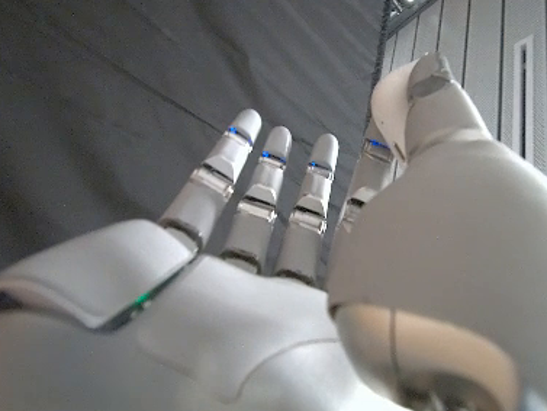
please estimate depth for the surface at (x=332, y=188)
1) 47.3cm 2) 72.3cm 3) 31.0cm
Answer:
2) 72.3cm
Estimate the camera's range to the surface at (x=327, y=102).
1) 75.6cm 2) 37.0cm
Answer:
1) 75.6cm
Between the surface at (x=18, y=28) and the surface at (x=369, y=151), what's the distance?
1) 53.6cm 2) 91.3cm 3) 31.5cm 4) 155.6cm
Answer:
1) 53.6cm
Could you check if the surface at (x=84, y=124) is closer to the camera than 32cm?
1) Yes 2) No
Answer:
2) No
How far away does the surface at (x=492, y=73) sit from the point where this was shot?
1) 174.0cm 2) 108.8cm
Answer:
2) 108.8cm
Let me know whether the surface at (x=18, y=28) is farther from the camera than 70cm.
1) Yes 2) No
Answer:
2) No
